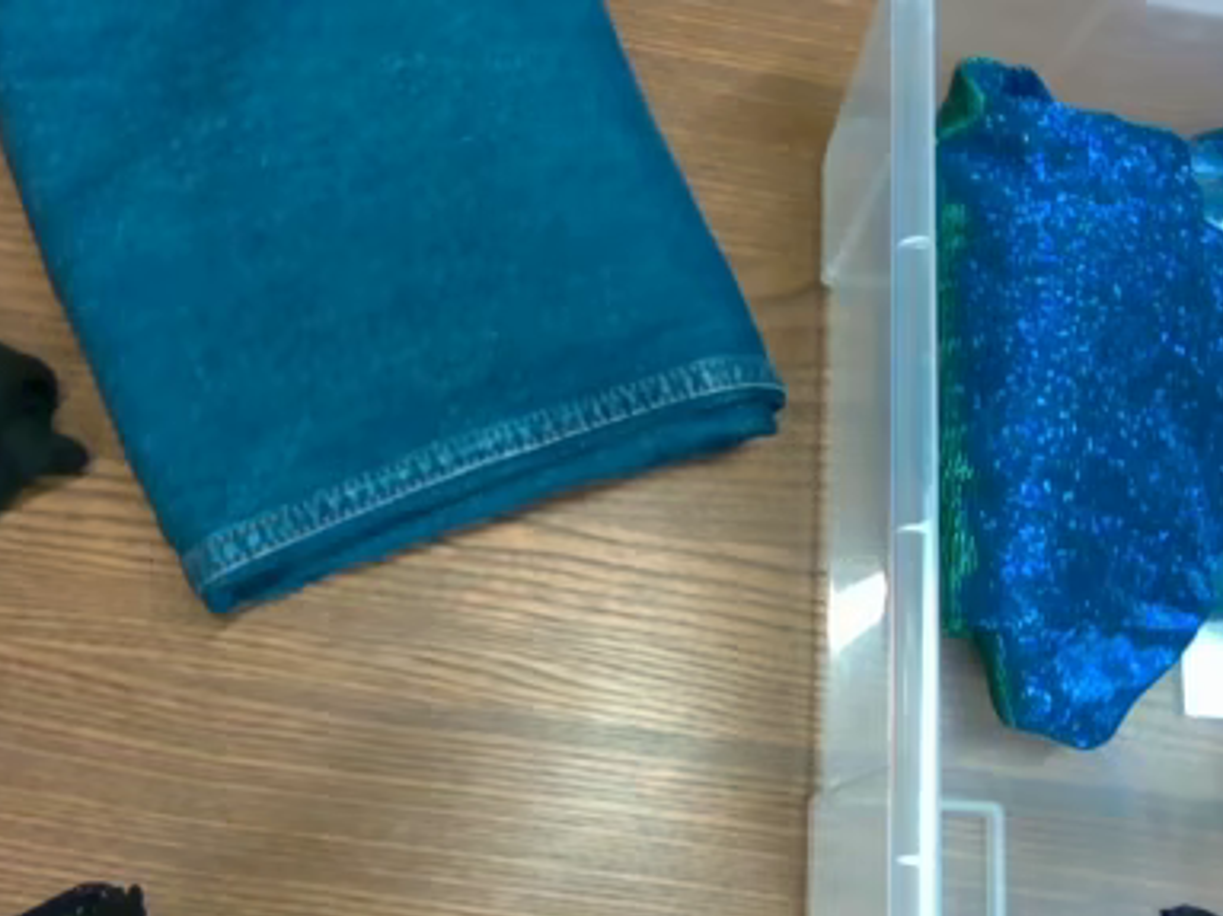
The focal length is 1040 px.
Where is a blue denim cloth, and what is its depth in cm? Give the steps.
Location: (391, 269)
Endpoints: (78, 325), (647, 105)
Apparent size = √((647 - 78)² + (325 - 105)²) = 610 px
True size ≈ 20.9 cm
Distance = focal length · true size / apparent size = 1040 · 20.9 / 610 = 35.6 cm
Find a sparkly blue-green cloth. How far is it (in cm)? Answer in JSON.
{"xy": [1192, 480], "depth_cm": 39.0}
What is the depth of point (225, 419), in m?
0.324
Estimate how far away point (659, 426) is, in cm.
35.4
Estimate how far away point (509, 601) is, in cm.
37.7
